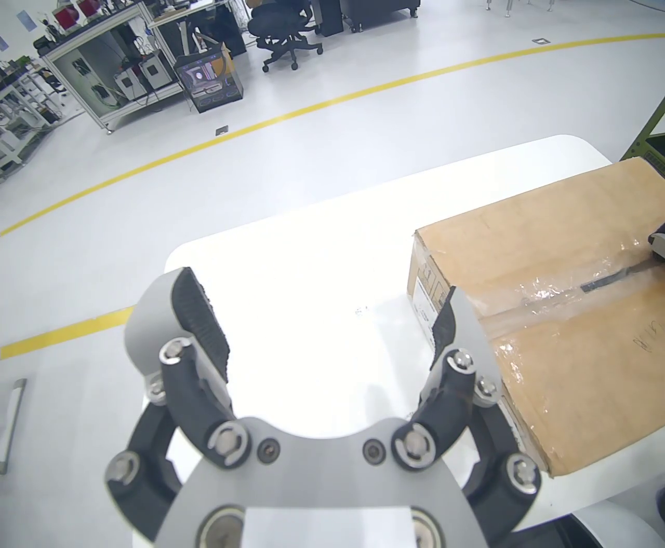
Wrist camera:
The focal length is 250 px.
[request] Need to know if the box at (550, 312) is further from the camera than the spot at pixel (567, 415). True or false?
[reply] True
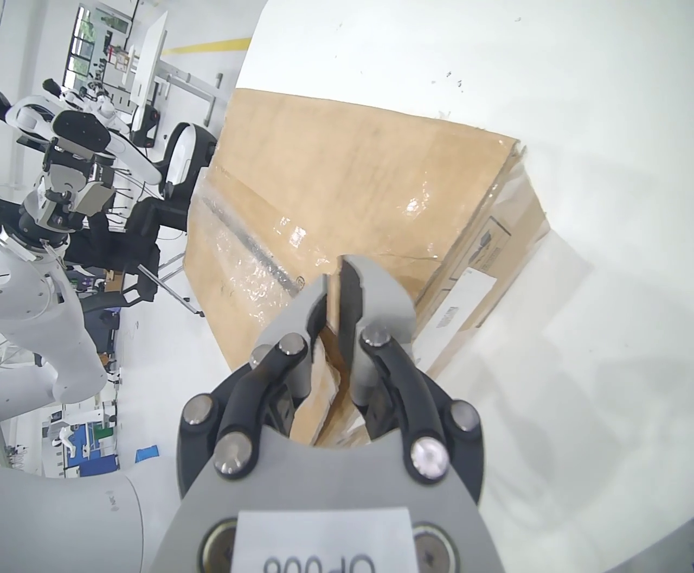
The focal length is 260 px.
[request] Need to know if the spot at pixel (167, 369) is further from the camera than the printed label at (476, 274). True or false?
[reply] True
